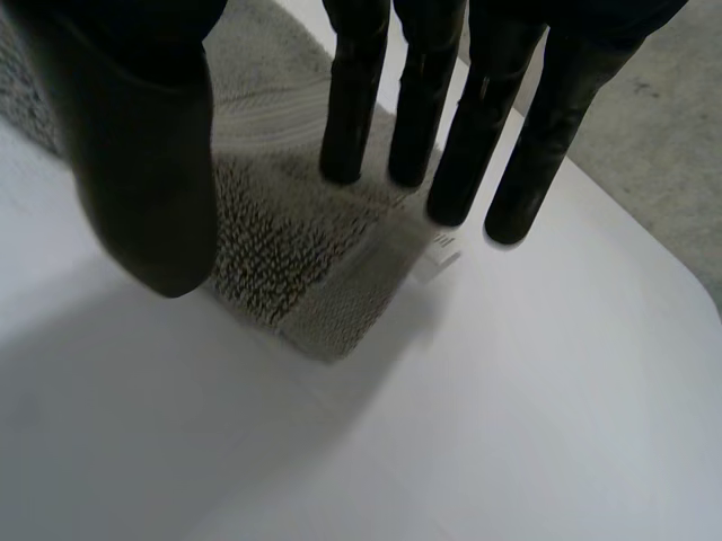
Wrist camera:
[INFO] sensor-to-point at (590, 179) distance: 54.9 centimetres
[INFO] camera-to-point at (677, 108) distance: 49.3 centimetres
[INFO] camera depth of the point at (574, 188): 48.9 centimetres
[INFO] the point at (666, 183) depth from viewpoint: 52.7 centimetres
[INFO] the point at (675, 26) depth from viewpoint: 46.7 centimetres
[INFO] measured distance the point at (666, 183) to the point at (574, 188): 13.6 centimetres
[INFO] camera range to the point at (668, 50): 47.7 centimetres
